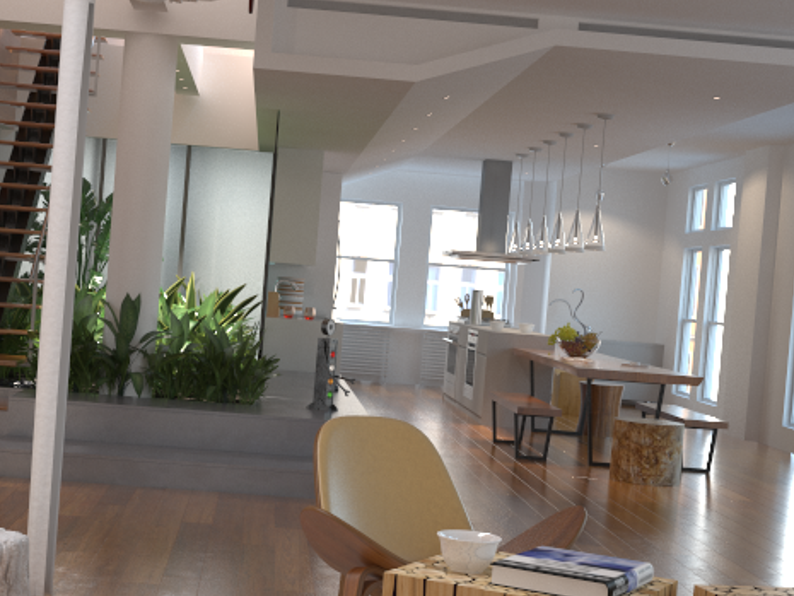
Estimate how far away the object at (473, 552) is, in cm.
354.5
